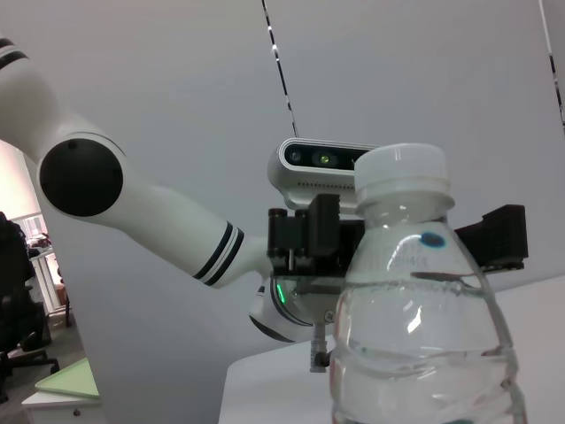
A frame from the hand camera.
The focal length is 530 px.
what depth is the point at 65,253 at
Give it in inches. Around 32.0 inches
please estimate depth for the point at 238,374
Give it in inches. Around 30.2 inches
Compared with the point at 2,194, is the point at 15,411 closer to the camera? Yes
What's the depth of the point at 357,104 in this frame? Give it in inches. Around 32.1 inches
